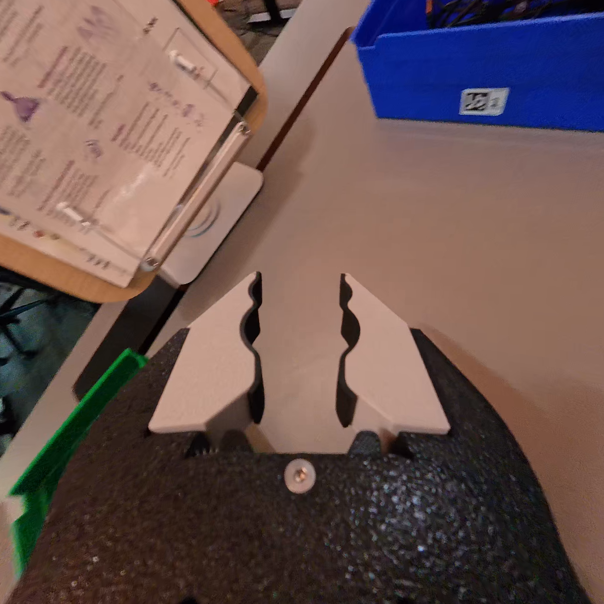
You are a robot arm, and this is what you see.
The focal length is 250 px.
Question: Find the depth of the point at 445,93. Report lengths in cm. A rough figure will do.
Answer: Somewhere near 28 cm.

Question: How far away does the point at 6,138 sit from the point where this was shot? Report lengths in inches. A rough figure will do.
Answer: About 9 in.

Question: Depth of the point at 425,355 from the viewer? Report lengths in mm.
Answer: Depth: 83 mm.

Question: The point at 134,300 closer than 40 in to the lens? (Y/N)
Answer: Y

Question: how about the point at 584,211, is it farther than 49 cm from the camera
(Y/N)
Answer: N

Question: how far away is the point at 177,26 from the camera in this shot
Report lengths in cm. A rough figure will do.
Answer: Close to 26 cm.

